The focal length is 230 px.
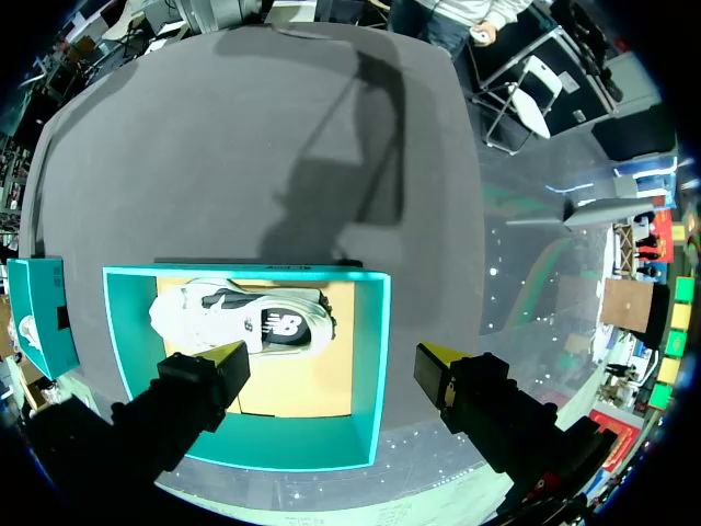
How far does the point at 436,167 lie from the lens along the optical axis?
15.83 inches

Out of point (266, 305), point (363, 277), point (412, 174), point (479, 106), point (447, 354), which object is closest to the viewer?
point (447, 354)

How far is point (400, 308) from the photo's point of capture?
39.6 centimetres

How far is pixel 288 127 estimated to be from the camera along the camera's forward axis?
1.156 ft

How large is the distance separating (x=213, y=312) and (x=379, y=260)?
0.269 metres

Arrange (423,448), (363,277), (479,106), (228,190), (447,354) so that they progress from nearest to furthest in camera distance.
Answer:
(447,354)
(363,277)
(228,190)
(423,448)
(479,106)

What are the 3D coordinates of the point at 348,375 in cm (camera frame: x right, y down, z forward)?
(1.0, 20.1, 38.0)

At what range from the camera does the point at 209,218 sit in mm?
336

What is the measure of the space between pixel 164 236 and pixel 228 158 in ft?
0.585

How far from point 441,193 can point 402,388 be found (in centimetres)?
39.1

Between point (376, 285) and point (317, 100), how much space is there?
0.354m

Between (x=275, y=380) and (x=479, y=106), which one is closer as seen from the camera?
(x=275, y=380)

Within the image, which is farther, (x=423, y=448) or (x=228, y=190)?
(x=423, y=448)

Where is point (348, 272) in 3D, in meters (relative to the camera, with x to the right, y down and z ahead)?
(0.006, 0.010, 0.236)

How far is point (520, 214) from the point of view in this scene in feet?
4.612

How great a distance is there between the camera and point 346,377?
37.9cm

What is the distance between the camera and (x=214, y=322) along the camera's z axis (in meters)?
0.257

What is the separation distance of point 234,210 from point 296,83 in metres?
0.279

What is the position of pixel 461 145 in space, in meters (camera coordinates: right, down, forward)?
(0.259, -0.256, 0.413)

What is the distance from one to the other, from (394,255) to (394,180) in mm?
135

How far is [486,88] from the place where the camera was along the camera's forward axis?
1110mm

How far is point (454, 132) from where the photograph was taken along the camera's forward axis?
0.409 m

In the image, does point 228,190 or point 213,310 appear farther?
point 228,190
